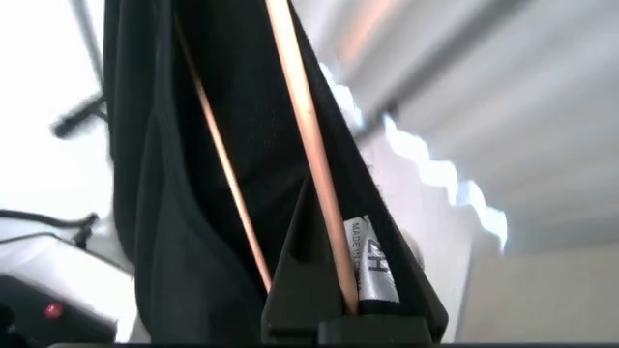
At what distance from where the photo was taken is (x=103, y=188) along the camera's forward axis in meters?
0.947

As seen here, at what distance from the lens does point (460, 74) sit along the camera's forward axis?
3.565 ft

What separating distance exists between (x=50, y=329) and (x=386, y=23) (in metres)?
1.260

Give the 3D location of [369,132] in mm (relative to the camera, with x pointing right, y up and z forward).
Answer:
(295, 199, 1479)

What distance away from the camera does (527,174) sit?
1.159 meters

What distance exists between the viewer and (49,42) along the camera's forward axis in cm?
102.1

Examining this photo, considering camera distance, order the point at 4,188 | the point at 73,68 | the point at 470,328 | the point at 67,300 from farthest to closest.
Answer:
the point at 470,328 > the point at 73,68 > the point at 4,188 > the point at 67,300

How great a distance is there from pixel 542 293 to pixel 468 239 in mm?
407

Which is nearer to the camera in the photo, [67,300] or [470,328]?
[67,300]

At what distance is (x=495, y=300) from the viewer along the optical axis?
1235 millimetres

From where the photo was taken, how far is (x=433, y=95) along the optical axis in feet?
3.987

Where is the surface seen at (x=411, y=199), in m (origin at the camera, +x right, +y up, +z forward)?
(0.478, -0.114, 1.436)

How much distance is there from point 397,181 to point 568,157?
2.059 ft

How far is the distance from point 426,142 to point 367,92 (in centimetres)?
34.6

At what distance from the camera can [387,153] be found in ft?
4.852

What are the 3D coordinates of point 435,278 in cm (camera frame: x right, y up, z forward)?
(55.0, -44.8, 133.1)

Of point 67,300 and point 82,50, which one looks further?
point 82,50

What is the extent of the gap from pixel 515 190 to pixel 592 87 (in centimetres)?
52.6

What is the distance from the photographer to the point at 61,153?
3.049ft

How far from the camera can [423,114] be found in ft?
4.297

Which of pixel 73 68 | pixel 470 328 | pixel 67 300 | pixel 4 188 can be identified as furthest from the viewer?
pixel 470 328

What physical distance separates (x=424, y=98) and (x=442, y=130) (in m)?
0.161

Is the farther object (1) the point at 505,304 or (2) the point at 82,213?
(1) the point at 505,304
